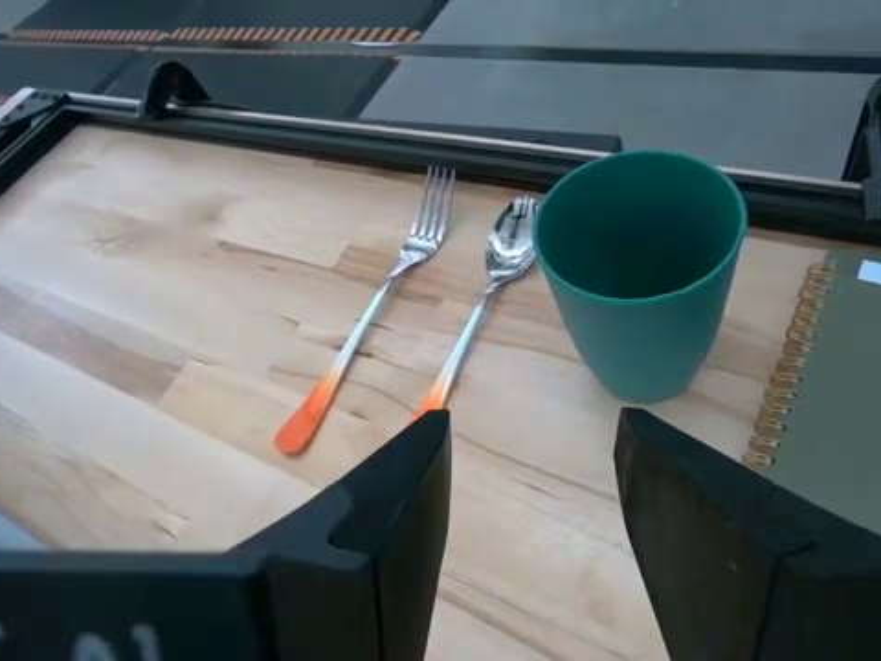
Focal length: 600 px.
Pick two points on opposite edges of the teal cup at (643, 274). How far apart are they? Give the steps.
Actual size ≈ 7.7 cm
Opposite edges: (532, 244), (727, 298)
Size in the image = √((727 - 532)² + (298 - 244)²) = 202 px
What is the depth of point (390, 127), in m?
0.457
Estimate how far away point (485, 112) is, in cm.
187.6
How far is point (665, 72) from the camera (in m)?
1.757
